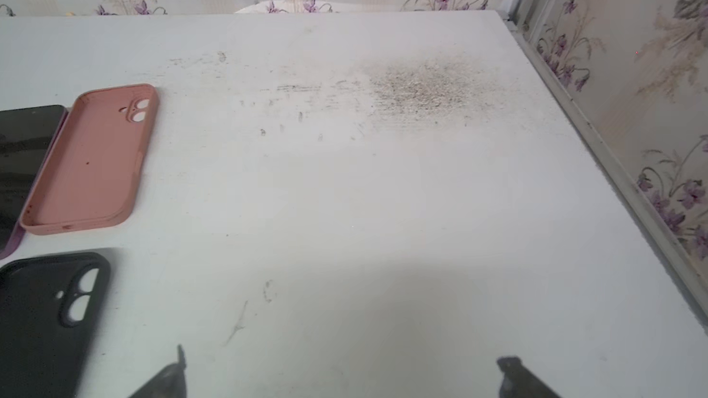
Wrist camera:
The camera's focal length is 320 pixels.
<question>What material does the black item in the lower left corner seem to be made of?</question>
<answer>Soft plastic or silicone</answer>
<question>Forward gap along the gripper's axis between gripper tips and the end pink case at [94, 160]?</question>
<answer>0.20 m</answer>
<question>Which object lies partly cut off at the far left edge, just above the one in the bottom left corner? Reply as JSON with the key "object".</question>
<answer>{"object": "smartphone"}</answer>
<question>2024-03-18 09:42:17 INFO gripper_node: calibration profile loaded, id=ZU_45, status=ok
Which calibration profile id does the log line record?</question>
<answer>ZU_45</answer>
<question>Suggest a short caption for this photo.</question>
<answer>Phone cases on a scuffed white table</answer>
